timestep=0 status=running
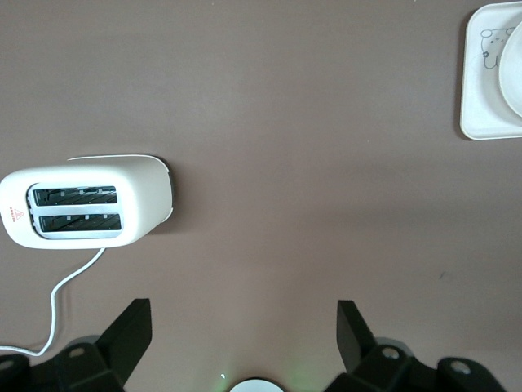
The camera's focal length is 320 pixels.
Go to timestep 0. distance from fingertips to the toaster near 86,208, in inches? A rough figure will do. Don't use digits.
sixteen inches

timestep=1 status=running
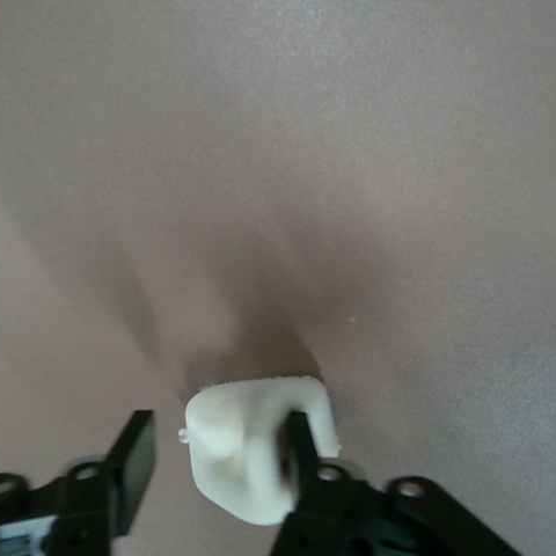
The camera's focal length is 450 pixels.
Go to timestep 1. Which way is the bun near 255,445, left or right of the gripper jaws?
right

